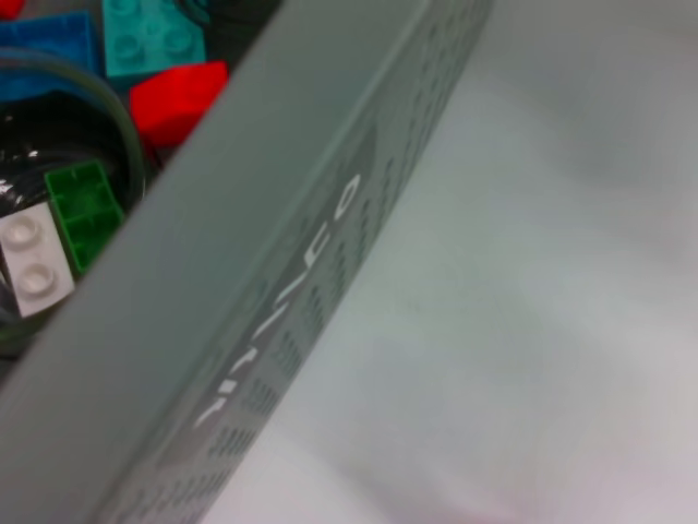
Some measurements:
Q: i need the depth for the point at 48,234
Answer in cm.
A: 19.2
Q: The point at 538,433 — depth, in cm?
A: 19.4
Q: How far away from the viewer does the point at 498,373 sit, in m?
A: 0.198
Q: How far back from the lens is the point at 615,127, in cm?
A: 21.8
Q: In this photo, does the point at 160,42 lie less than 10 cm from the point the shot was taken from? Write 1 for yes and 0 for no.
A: 0
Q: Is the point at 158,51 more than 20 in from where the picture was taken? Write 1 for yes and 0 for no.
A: 0
